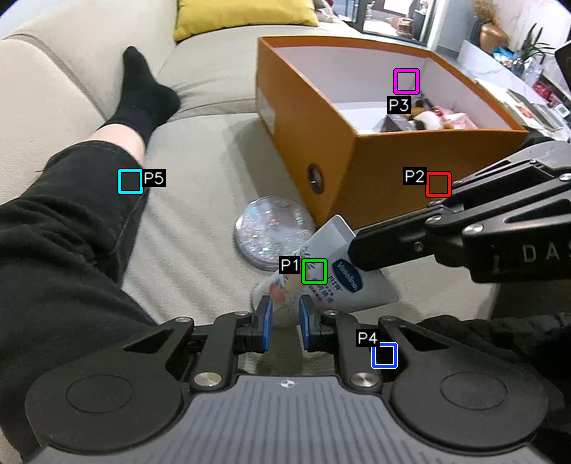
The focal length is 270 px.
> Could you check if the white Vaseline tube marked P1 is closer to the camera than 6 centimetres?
nope
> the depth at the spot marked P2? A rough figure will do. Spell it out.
twenty-two centimetres
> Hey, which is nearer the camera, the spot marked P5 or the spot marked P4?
the spot marked P4
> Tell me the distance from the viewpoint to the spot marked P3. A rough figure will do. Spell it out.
thirty-four centimetres
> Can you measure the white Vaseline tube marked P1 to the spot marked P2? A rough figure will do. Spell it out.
seventeen centimetres
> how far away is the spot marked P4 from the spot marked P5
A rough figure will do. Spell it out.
twenty-four centimetres
